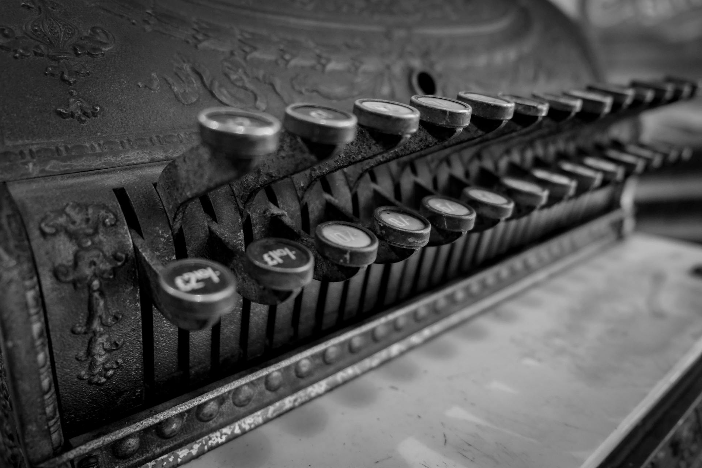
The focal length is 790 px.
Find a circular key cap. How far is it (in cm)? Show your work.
Position in the image: (238, 131)
Endpoints: (199, 123), (278, 138)
Span in pixels = √((278 - 199)² + (138 - 123)²) = 80 px
Physical span ≈ 2.5 cm
Depth = focal length × physical span / span in pixels = 790 × 2.5 / 80 = 24.7 cm
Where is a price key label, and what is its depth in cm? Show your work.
Position in the image: (346, 243)
Endpoints: (316, 234), (377, 253)
Span in pixels = √((377 - 316)² + (253 - 234)²) = 64 px
Physical span ≈ 2.4 cm
Depth = focal length × physical span / span in pixels = 790 × 2.4 / 64 = 29.6 cm
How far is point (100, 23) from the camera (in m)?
0.313
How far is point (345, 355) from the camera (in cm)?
37.9
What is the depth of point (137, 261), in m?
0.283
